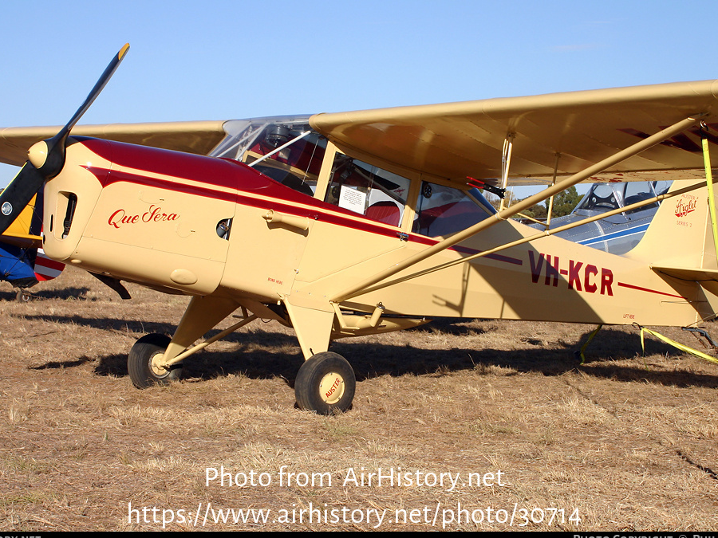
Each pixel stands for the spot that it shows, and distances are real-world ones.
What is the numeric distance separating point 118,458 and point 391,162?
3.73m

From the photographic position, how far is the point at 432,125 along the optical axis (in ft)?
18.2

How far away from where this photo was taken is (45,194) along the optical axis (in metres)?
4.84

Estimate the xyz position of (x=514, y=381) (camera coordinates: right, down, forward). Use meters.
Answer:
(1.76, 1.27, 7.19)

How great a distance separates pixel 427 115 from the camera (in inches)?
209

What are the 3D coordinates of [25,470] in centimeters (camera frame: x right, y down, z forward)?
(-194, 117, 369)

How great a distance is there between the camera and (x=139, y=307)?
12.3 metres

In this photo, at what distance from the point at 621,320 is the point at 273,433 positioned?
16.7ft

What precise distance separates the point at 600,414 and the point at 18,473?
4.44 meters

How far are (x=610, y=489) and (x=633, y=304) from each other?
4.82 m

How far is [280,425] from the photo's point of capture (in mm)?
4884

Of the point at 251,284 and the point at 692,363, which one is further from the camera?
the point at 692,363

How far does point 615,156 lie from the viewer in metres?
4.68

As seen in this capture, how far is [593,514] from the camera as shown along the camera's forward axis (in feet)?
10.7

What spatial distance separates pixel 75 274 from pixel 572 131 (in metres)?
16.7

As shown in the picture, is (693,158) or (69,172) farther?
(693,158)

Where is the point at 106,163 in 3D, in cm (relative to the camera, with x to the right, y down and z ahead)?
(-186, -77, 467)

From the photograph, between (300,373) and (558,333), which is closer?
(300,373)

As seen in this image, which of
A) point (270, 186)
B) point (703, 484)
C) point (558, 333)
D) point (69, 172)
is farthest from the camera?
point (558, 333)

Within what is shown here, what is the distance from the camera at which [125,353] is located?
7652 mm

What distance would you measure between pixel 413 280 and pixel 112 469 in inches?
135

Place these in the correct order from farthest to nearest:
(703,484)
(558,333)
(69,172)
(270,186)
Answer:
(558,333), (270,186), (69,172), (703,484)

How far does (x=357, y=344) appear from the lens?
961 cm
